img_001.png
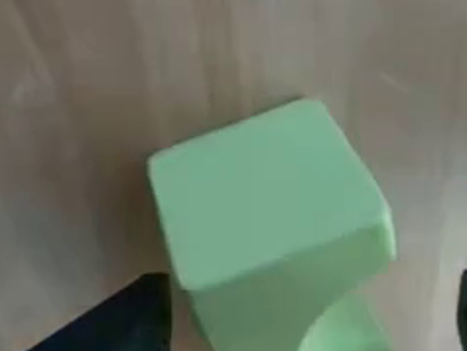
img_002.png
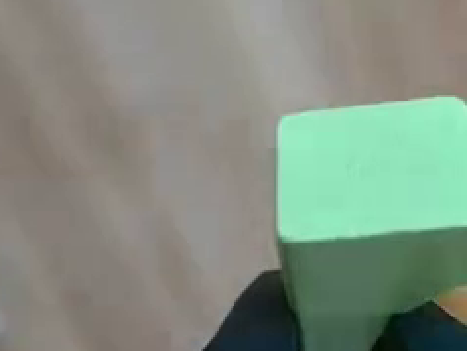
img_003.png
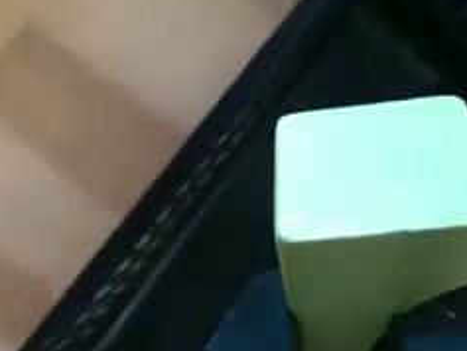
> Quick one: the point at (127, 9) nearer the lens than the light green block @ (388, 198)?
no
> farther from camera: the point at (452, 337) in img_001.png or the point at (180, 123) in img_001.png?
Looks like the point at (452, 337) in img_001.png.
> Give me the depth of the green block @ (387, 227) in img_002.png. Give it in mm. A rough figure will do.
Close to 77 millimeters.
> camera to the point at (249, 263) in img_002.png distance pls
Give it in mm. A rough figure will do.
I'd say 175 millimeters.
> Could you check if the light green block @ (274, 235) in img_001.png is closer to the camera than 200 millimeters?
yes
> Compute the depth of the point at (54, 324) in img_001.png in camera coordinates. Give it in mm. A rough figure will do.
The camera is 114 millimeters from the point at (54, 324) in img_001.png.
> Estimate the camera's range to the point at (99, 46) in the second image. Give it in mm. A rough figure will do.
Estimated at 154 millimeters.
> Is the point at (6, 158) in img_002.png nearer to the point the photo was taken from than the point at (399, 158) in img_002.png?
no
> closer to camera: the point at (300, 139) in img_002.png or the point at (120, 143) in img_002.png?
The point at (300, 139) in img_002.png is the nearer one.
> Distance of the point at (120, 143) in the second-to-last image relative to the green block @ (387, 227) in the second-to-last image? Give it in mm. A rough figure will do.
About 97 millimeters apart.
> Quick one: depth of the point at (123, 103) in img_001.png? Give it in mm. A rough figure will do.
92 millimeters or so.
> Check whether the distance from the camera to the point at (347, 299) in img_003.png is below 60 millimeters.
no
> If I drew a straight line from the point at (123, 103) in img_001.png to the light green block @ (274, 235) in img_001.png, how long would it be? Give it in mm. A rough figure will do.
It comes to 29 millimeters.
